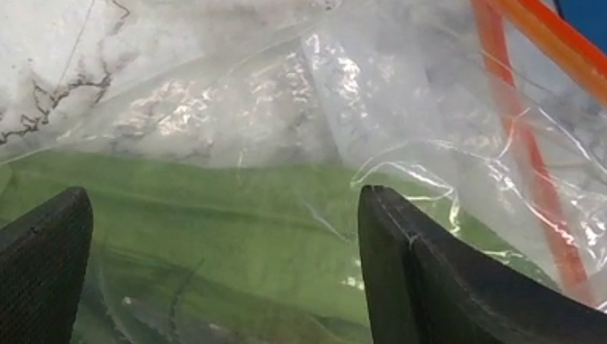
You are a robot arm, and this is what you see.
Q: Find which of pixel 145,248 and pixel 458,296 lies farther from the camera.
A: pixel 145,248
Q: Find which of pixel 122,257 and pixel 329,153 lies farther from the camera.
A: pixel 329,153
Q: does the camera sit more than 12 centimetres from pixel 100,83
Write 1 for yes and 0 for no.
A: 1
Q: Say the depth of pixel 117,181. Use cm. No need to be exact. Say it as you would aloud.
A: twenty-three centimetres
Q: What's the z-distance of pixel 336,307 from the camera? Use cm. No need to be exact. Say it as you would aloud.
A: twenty-five centimetres
